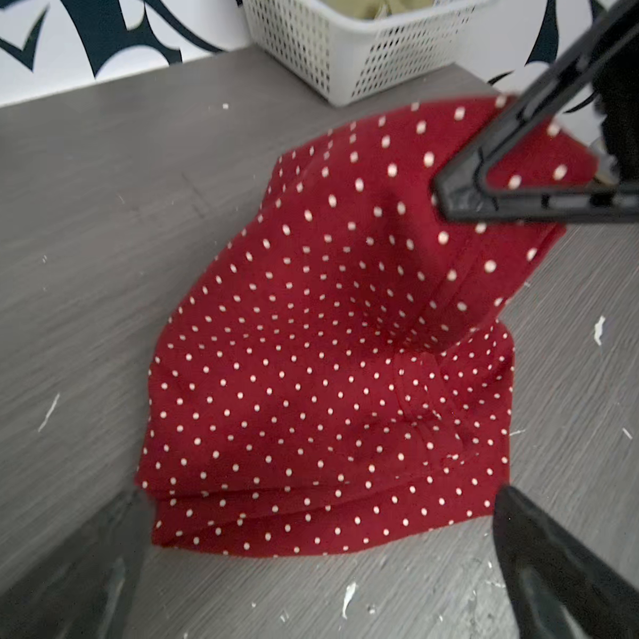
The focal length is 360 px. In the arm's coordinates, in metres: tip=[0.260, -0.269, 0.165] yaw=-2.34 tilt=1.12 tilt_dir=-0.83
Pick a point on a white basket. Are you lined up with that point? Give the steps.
White basket: at (353, 56)
Spot straight below the gripper: (281, 558)
Error right in the image ≈ 0.056 m
Error up in the image ≈ 0.425 m
Image right, in the arm's axes = (cos(yaw), sin(yaw)) = (cos(-2.34), sin(-2.34)) = (-0.696, -0.718)
Image up, in the arm's axes = (-sin(yaw), cos(yaw)) = (0.718, -0.696)
Move = error right · image right + error up · image up = 0.056 · (-0.696, -0.718) + 0.425 · (0.718, -0.696) = (0.266, -0.336) m
Target = tip + move = (0.260, -0.269) + (0.266, -0.336) = (0.526, -0.605) m
Distance to move = √(0.266² + (-0.336)²) = 0.429 m
Lined up (within 0.02 m)? 0.429 ≥ 0.02, so no
